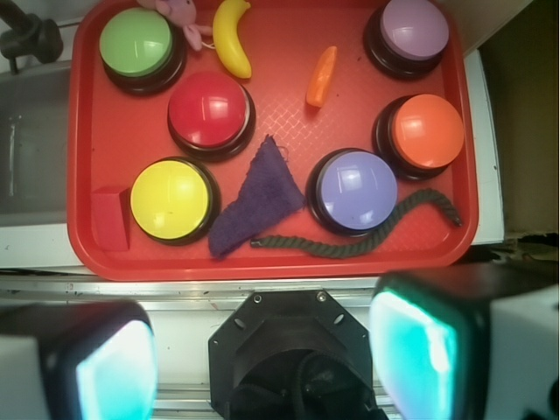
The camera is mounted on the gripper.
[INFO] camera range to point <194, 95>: 26.4 centimeters
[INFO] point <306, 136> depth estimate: 29.4 centimeters
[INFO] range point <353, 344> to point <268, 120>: 23.1 centimeters
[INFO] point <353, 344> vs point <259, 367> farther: point <353, 344>
